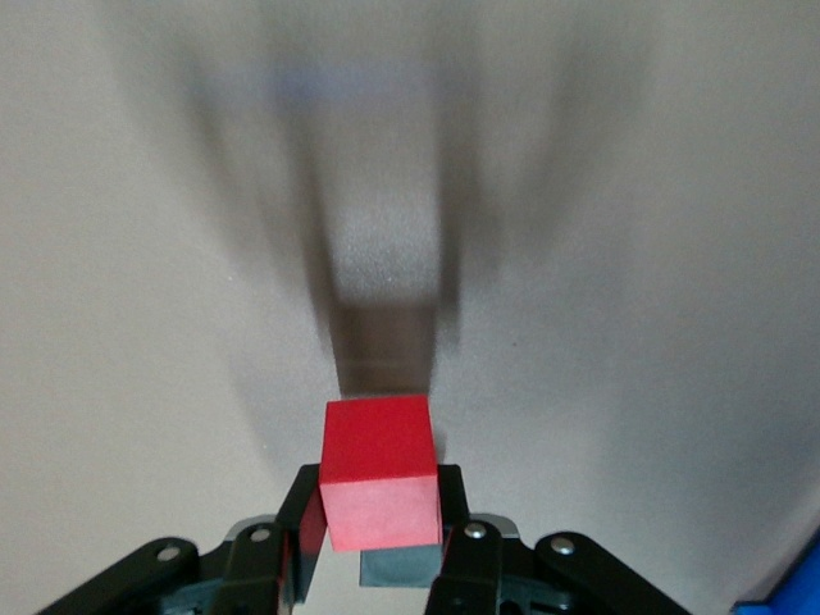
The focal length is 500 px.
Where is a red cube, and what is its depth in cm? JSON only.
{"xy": [379, 468], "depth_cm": 14.4}
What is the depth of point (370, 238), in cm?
16.1
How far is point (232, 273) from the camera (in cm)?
16.7
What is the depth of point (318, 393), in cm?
19.8
